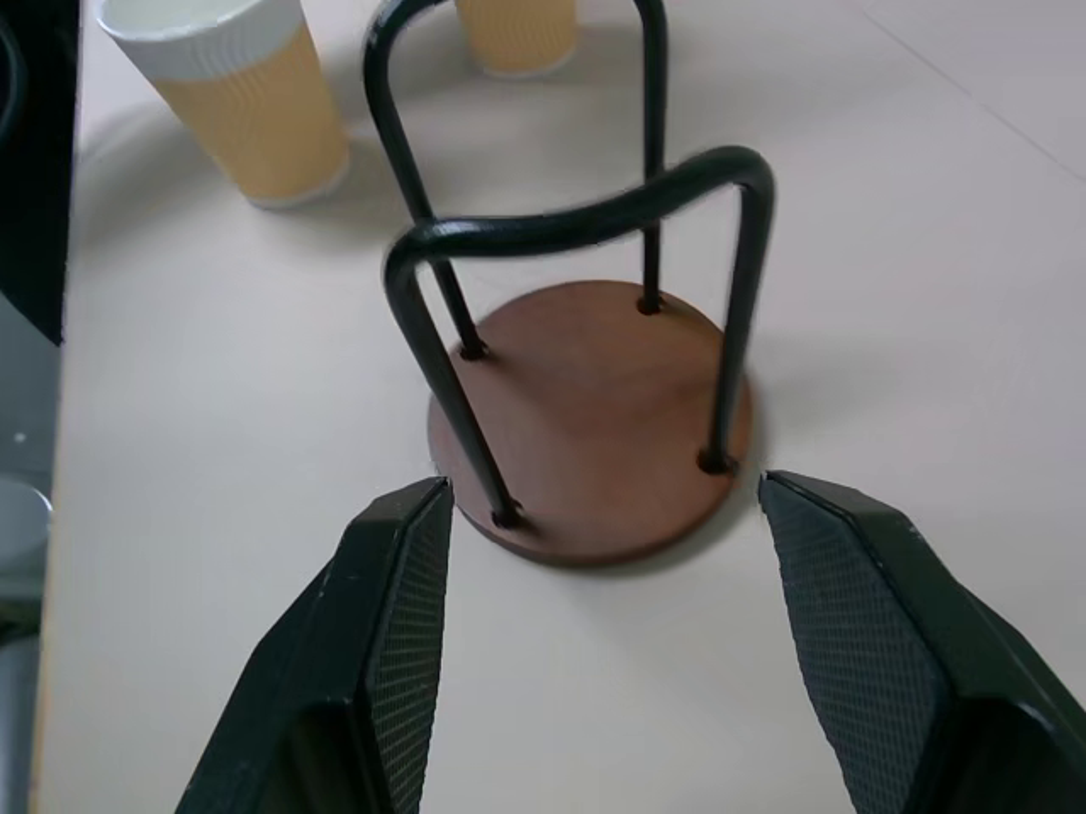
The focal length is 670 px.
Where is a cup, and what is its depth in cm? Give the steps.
Location: (518, 38)
Edge pixels: (469, 39), (576, 39)
Apparent span = 576 - 469 = 107 px
Real span ≈ 5.2 cm
Distance = focal length · real span / apparent span = 670 · 5.2 / 107 = 32.6 cm
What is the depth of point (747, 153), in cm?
10.1
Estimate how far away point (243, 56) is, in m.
0.244
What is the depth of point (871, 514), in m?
0.078
